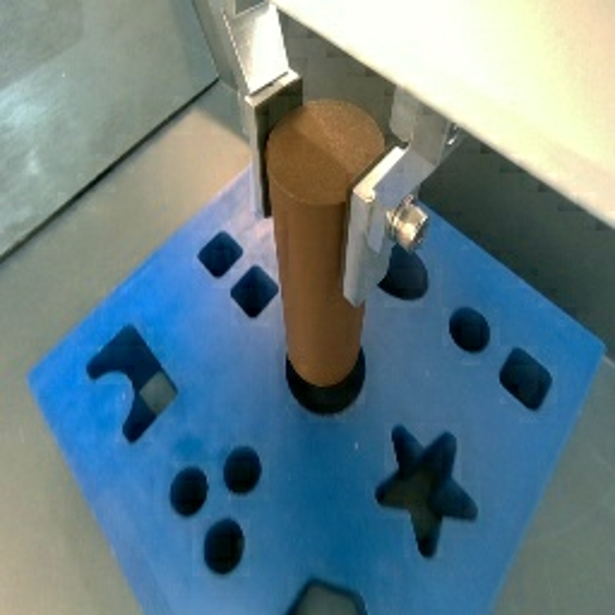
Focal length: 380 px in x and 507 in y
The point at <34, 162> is 2.5 cm above the work surface.
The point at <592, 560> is 0.0 cm above the work surface.
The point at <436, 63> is 19.1 cm above the work surface.
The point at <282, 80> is 15.9 cm above the work surface.
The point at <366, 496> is 5.0 cm above the work surface.
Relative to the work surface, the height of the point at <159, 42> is 3.6 cm.
